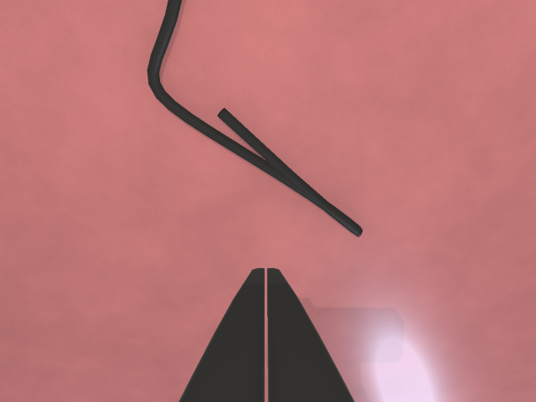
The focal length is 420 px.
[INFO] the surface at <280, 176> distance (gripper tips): 13.6 centimeters
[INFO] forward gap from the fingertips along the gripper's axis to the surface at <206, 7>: 13.5 centimeters
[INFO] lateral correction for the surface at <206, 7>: left
